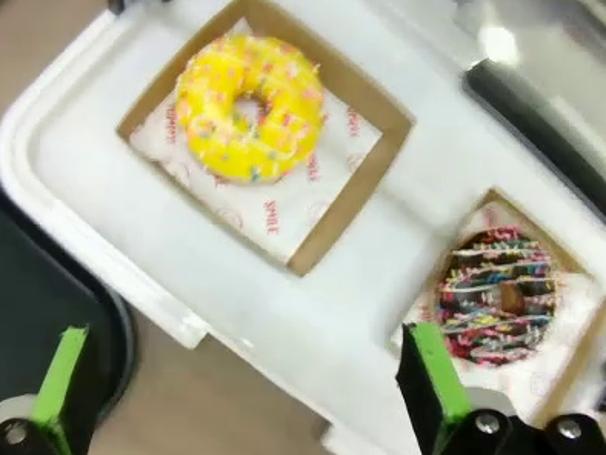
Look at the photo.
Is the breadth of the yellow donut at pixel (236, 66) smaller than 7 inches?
yes
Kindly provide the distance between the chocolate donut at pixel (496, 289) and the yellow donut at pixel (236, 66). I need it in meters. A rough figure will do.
Estimated: 0.22 meters.
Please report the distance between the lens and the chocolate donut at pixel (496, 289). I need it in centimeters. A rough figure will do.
33 centimeters from the camera.
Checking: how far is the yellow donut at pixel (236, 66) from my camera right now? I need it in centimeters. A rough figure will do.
About 34 centimeters from the camera.
